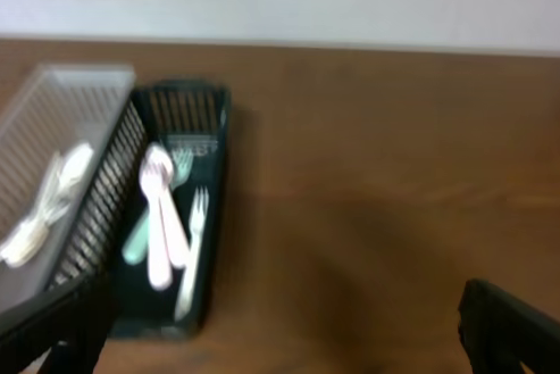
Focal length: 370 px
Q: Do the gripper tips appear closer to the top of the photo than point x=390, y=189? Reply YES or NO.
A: NO
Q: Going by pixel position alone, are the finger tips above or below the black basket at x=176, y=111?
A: below
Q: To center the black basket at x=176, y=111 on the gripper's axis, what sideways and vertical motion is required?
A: left 14.3 centimeters, down 6.0 centimeters
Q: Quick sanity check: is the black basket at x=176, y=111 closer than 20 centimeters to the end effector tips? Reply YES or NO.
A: NO
